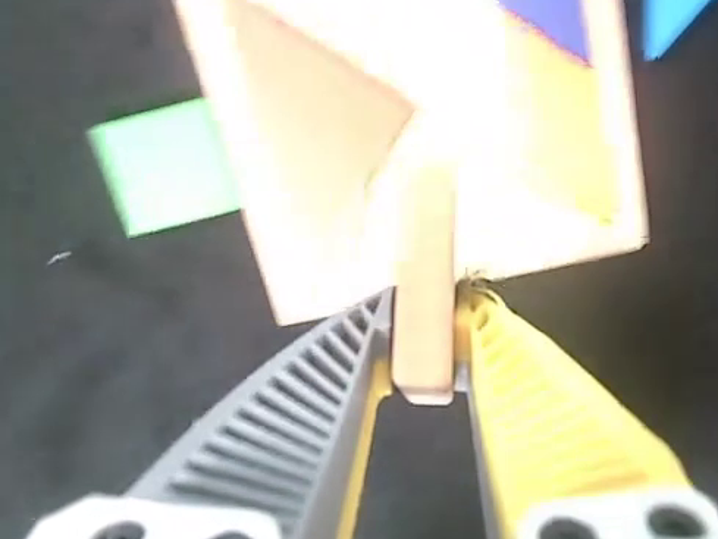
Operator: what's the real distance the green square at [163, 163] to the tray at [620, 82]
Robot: roughly 141 mm
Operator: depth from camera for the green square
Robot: roughly 207 mm
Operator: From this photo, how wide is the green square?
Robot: roughly 39 mm
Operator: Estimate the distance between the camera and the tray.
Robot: roughly 199 mm
